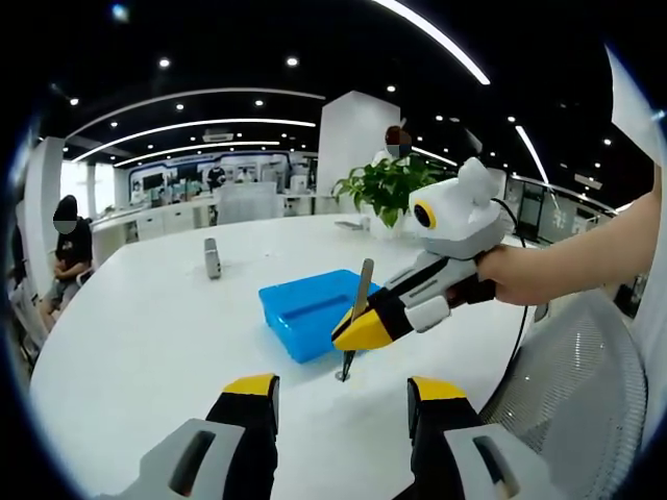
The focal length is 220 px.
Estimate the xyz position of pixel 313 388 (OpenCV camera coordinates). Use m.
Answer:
(-0.035, 0.130, 0.218)

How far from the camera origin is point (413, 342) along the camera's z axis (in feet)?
0.98

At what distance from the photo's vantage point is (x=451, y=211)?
0.503 ft

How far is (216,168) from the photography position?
13.338 ft

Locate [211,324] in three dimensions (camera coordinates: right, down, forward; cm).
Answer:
(-21.4, 8.6, 29.7)

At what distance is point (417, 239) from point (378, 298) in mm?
750

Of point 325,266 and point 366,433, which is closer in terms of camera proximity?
point 366,433

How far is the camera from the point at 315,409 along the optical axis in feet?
0.63

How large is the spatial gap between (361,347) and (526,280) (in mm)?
158

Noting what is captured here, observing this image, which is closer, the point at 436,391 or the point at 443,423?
the point at 443,423

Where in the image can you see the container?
[303, 314]

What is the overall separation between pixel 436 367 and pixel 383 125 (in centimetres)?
346.6

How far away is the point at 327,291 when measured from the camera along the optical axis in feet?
1.16

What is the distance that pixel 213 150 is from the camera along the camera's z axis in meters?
3.90

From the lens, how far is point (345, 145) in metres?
2.77

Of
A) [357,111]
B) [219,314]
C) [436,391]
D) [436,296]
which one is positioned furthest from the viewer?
[357,111]

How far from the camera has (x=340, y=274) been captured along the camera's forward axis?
1.251 ft

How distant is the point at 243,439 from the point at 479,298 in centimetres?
22.2

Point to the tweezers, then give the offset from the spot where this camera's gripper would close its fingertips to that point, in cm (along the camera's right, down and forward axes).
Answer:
[360, 302], offset (0.9, -3.2, 6.8)

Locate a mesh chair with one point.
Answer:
(584, 386)
